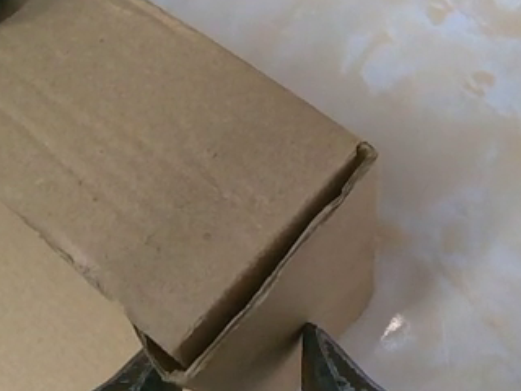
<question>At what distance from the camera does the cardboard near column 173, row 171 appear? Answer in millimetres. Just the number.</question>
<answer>112</answer>
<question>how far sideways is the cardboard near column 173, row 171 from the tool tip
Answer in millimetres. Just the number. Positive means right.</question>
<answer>-11</answer>
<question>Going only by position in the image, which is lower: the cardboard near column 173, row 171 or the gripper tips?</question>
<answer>the gripper tips</answer>
